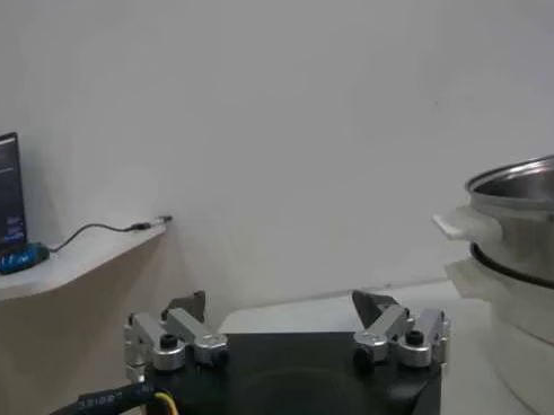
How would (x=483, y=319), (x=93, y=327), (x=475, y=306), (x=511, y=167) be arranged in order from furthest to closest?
(x=93, y=327) → (x=475, y=306) → (x=483, y=319) → (x=511, y=167)

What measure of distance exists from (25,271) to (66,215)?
0.310 metres

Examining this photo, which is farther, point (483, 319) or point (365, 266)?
point (365, 266)

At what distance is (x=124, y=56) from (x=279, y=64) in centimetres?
31.7

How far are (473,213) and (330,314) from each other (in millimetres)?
359

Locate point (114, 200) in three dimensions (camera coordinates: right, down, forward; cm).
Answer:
(-35.3, -1.6, 78.7)

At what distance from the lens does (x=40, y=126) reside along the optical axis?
790 mm

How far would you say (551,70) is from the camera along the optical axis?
0.617 metres

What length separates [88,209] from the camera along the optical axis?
2.629ft

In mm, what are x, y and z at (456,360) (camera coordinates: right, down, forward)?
(224, 191, 468)

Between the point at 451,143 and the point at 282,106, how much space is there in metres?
0.308

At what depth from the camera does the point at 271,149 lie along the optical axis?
28.17 inches

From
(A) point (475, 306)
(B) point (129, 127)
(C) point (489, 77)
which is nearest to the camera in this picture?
(A) point (475, 306)

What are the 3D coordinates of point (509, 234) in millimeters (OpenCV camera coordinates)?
(204, 23, 332)

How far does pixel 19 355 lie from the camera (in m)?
0.890

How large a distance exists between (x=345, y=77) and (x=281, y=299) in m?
0.446

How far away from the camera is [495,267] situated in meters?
0.358

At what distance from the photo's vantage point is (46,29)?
0.751m

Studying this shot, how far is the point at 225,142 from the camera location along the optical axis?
72.8cm

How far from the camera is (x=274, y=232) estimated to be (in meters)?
0.742

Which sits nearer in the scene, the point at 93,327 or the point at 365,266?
the point at 365,266

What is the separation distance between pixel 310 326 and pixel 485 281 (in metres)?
0.333

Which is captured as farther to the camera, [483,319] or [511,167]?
[483,319]
